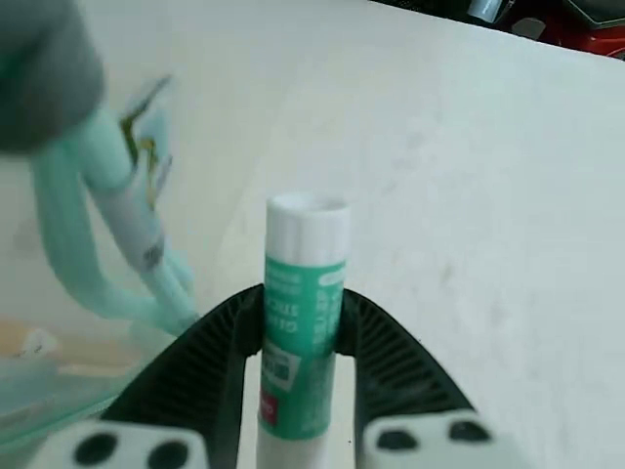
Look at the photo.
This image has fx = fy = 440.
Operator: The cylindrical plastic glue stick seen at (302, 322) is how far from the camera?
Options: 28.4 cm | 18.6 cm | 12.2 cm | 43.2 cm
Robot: 12.2 cm
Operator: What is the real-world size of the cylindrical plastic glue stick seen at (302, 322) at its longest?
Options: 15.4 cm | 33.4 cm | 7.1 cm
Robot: 7.1 cm
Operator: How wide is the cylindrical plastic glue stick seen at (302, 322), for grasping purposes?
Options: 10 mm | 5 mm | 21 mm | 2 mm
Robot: 21 mm
